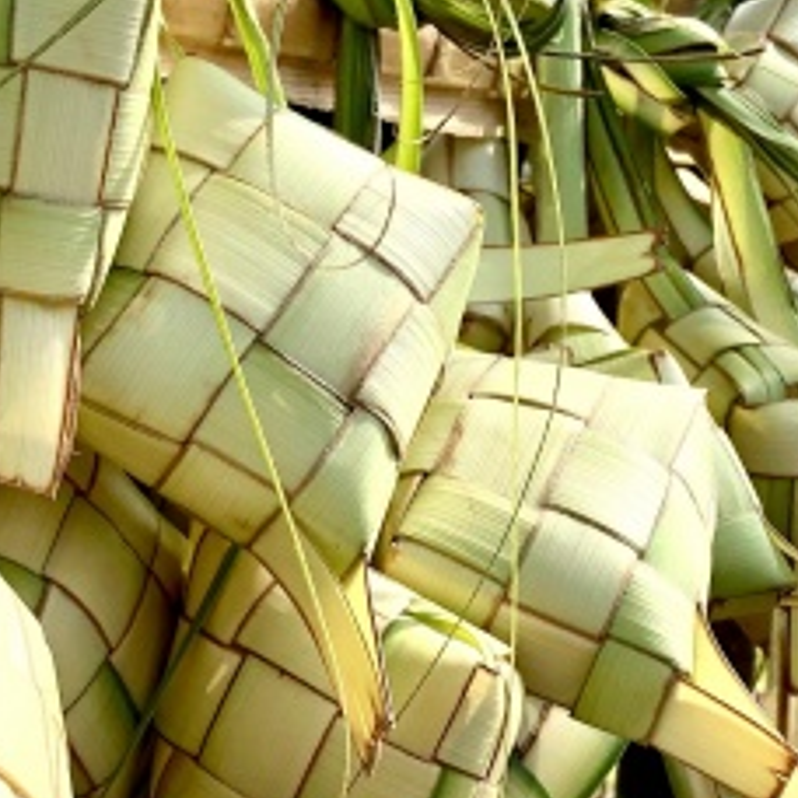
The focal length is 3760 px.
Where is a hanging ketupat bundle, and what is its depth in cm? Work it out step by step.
Location: (292, 348)
Edge pixels: (236, 82), (362, 747)
Size in pixels = √((362 − 236)² + (747 − 82)²) = 677 px
Actual size ≈ 14.0 cm
Distance from the camera = focal length × actual size / size in pixels = 3760 × 14.0 / 677 = 77.8 cm
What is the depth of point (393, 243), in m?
0.787
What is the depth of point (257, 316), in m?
0.776
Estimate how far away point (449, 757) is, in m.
0.796
